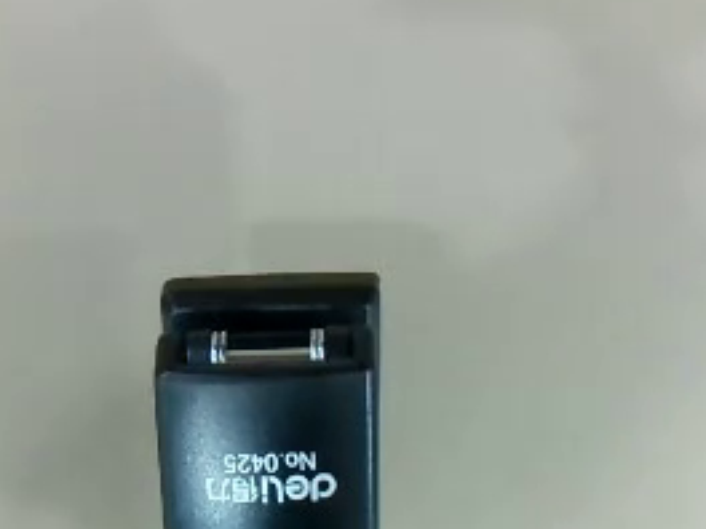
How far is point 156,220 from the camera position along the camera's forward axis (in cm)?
17.8

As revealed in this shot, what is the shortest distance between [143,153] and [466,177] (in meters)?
0.06

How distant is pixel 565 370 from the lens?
19.0cm

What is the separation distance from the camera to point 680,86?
0.17 metres

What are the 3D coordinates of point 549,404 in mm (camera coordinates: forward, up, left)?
(192, -28, -40)

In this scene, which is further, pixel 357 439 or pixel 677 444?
pixel 677 444

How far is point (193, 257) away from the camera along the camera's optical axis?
180 mm

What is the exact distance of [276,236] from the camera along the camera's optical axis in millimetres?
179

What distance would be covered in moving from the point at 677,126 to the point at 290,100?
0.07m

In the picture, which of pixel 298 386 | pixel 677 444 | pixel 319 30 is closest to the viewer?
pixel 298 386

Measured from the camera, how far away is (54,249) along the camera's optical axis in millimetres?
180

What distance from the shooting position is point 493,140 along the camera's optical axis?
0.17m

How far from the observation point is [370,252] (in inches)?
7.12

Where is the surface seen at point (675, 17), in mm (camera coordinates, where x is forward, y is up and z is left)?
(166, 46, -58)

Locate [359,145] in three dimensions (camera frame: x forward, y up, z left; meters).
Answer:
(0.174, 0.021, -0.001)

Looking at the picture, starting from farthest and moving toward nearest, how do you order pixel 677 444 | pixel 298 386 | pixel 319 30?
pixel 677 444
pixel 319 30
pixel 298 386

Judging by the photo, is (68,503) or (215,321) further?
(68,503)

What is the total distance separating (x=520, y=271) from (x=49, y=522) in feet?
0.38

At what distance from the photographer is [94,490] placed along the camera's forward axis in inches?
7.77

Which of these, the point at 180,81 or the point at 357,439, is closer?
the point at 357,439

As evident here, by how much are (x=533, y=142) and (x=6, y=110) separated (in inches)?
3.79

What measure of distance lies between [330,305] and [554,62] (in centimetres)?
7.7
